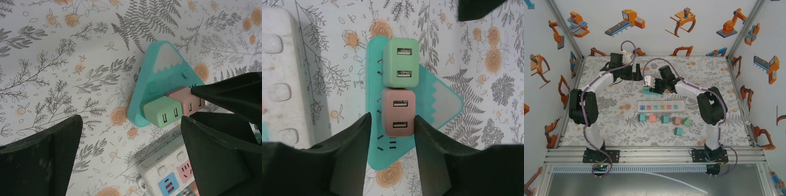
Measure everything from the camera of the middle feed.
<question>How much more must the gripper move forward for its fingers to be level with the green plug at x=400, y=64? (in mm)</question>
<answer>22</answer>
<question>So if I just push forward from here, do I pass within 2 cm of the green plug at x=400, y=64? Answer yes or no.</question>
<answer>No</answer>
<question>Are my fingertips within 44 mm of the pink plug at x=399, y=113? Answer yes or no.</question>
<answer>Yes</answer>
